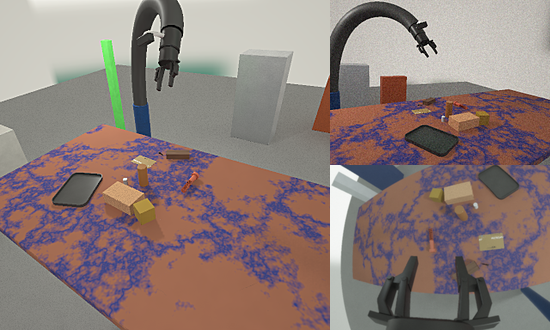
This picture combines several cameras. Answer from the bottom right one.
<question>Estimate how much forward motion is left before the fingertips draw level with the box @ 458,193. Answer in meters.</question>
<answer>about 0.333 m</answer>
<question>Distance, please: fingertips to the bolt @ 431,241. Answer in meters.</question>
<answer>about 0.303 m</answer>
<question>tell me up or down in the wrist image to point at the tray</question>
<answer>up</answer>
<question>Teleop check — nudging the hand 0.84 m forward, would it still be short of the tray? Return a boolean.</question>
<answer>false</answer>
